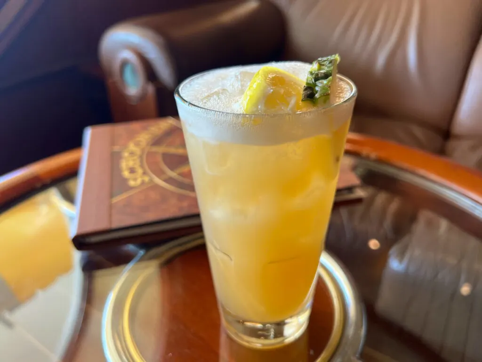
What's the overall length of the red-brown book cover, in inches? -> 8.2 inches
Given the red-brown book cover and the green pineapple leaf garnish, return the one farther from the camera. -> the red-brown book cover
Whats the length of the glass rim
In inches, please. -> 3.6 inches
In this image, is the tall glass narrower than 1 inch? Yes or no? -> no
